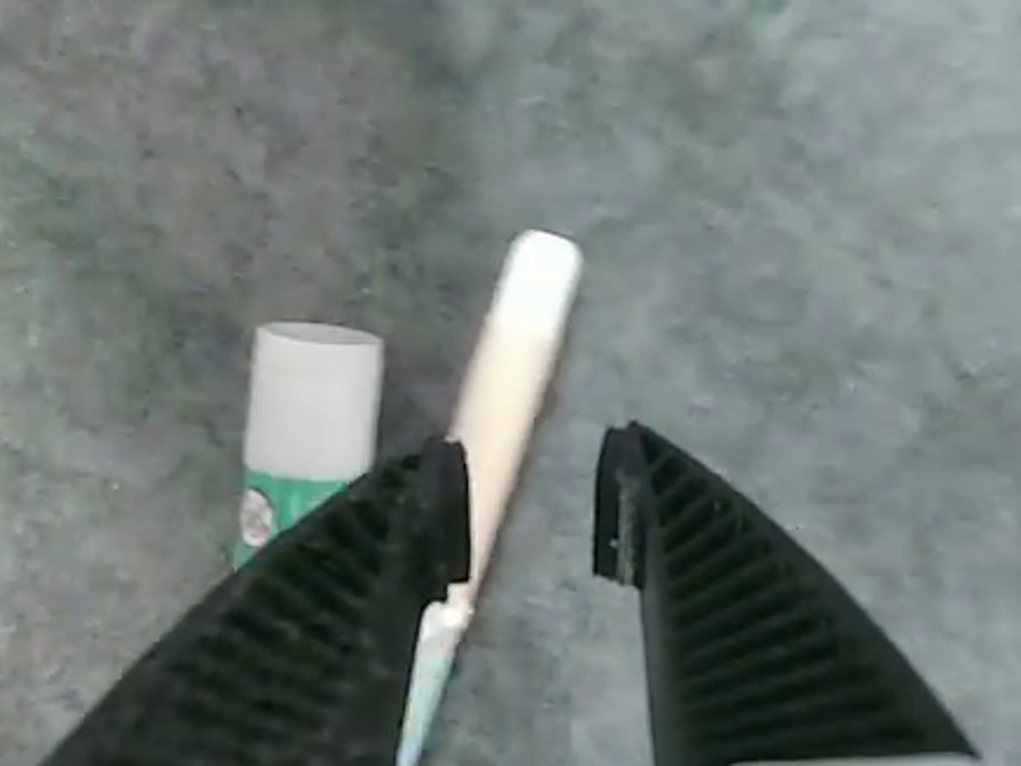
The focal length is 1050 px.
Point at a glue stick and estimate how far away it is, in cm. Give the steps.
Position in the image: (310, 420)
Opposite edges: (245, 441), (373, 453)
Span in pixels = sqrt((373 - 245)^2 + (453 - 441)^2) = 129 px
Actual span ≈ 2.0 cm
Distance from the camera = focal length * actual span / span in pixels = 1050 * 2.0 / 129 = 16.3 cm
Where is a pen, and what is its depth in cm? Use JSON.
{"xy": [518, 354], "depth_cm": 17.3}
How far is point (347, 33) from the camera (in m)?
0.173
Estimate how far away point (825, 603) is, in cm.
10.3
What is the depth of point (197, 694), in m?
0.089
